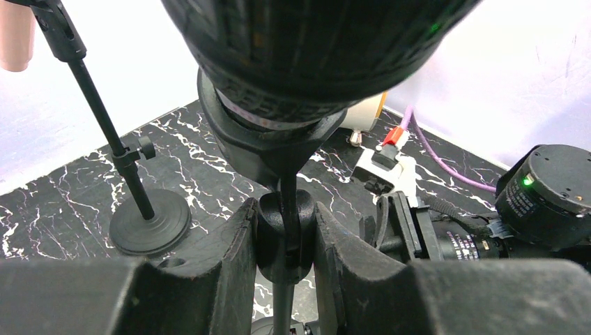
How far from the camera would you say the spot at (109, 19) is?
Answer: I'd estimate 47.1 cm.
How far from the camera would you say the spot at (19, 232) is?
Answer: I'd estimate 41.9 cm.
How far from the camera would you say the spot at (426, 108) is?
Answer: I'd estimate 67.5 cm.
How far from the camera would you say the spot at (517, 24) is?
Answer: I'd estimate 49.6 cm.
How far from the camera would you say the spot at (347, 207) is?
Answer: I'd estimate 49.1 cm.
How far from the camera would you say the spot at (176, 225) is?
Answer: I'd estimate 42.8 cm.
